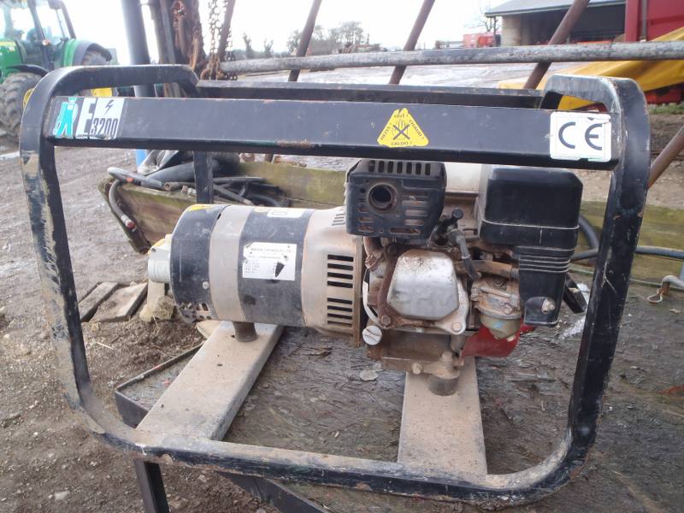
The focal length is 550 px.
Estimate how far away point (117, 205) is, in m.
1.44
